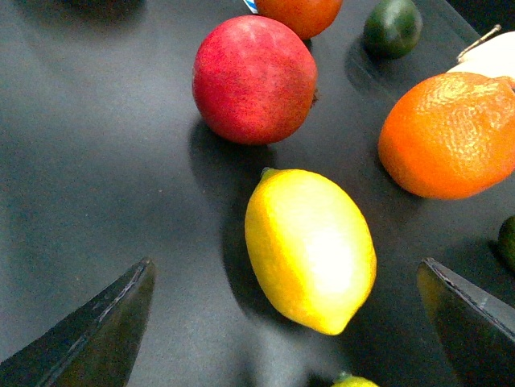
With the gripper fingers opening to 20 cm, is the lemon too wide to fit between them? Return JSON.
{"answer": false}

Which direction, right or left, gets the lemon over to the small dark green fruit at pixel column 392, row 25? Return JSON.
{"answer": "right"}

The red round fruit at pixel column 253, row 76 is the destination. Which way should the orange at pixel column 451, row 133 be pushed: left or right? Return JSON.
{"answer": "left"}

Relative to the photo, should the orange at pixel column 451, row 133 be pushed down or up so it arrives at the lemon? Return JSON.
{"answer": "down"}

